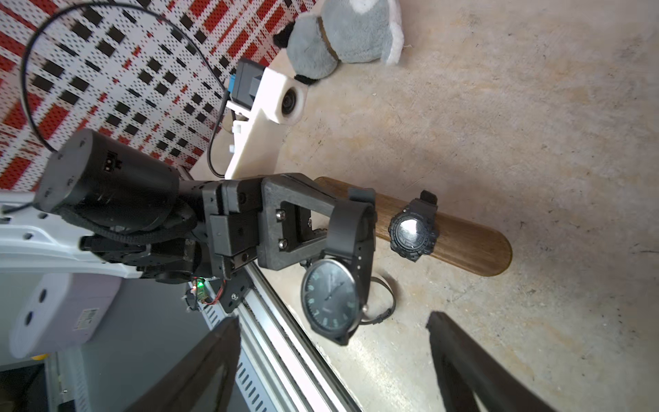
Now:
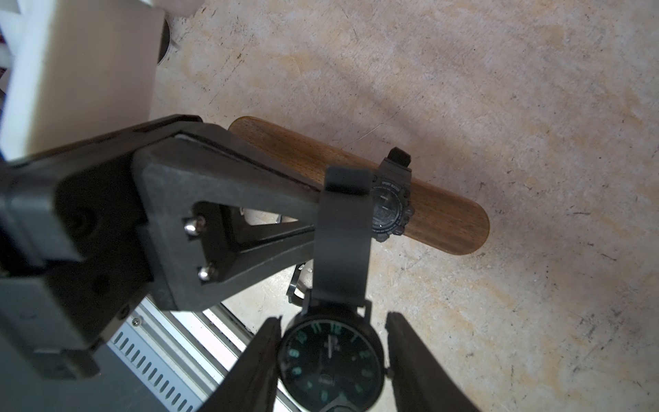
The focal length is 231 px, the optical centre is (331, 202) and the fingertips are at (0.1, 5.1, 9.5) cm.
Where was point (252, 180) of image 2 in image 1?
[308, 193]
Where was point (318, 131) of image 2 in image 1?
[372, 186]
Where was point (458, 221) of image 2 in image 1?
[480, 245]
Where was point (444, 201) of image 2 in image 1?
[466, 229]
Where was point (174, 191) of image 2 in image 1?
[274, 194]
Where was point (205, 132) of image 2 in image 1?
[294, 175]
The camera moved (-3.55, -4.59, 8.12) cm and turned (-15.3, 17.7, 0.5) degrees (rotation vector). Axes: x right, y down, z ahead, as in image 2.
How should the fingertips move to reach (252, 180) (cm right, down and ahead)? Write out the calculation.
In image 1: (308, 193)
Lens distortion: small
With the camera's turn undone = (308, 193) rotated by (15.3, -17.7, -0.5) degrees = (227, 125)
Disparity in y = 125 - 180 = -55 px
Pixels from centre = 125 - 202 = -77 px
Depth = (focal length * move down - pixels from centre * move ahead) / disparity = (231 * (-4.59) - (-77) * 8.12) / (-55) = (-1060.29 - (-625.24)) / (-55) = -435.05 / (-55) = 7.9 cm
Right of the camera = (x - centre x) * depth / focal length = (252 - 331) * 7.9 / 231 = -2.7 cm
Down from the camera = (y - centre y) * depth / focal length = (180 - 202) * 7.9 / 231 = -0.8 cm
From the fingertips = (right, down, depth) - fingertips = (-2.7, -0.8, 7.9) - (0.1, 5.1, 9.5) = (-2.8, -5.9, -1.6) cm
Is that point where the fingertips would close? no
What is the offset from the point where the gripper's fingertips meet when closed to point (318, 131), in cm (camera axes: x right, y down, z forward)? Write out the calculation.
In image 1: (372, 186)
Lens distortion: small, but non-square pixels can throw off triangulation
Depth: about 30.2 cm
Right of the camera: about -1.8 cm
Down from the camera: about -8.7 cm
From the fingertips = (right, down, depth) - fingertips = (-1.8, -8.7, 30.2) - (0.1, 5.1, 9.5) = (-1.9, -13.8, 20.7) cm
Is that point where the fingertips would close? no
